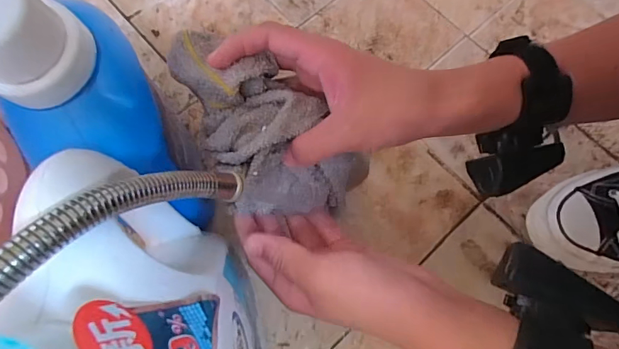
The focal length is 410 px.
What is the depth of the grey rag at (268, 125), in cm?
28.9
